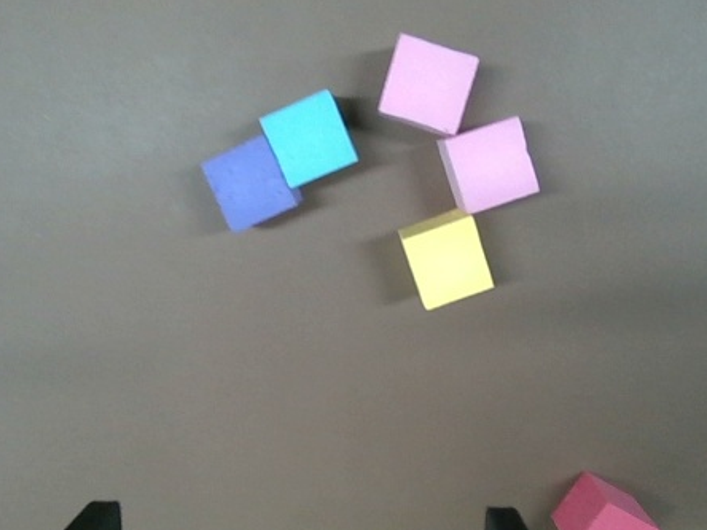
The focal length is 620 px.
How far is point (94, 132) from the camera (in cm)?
55.0
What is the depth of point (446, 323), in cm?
58.3
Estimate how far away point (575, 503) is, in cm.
60.1
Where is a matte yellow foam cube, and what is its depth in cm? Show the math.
Location: (445, 252)
Opposite edges: (433, 218), (461, 298)
Apparent size = sqrt((461 - 433)**2 + (298 - 218)**2) = 85 px
Physical size ~ 7.1 cm
Depth = focal length * physical size / apparent size = 620 * 7.1 / 85 = 51.8 cm
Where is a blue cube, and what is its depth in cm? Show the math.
Location: (308, 132)
Opposite edges: (294, 104), (325, 174)
Apparent size = sqrt((325 - 294)**2 + (174 - 104)**2) = 77 px
Physical size ~ 5.9 cm
Depth = focal length * physical size / apparent size = 620 * 5.9 / 77 = 47.5 cm
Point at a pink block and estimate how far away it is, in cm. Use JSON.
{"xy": [604, 526], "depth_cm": 56.1}
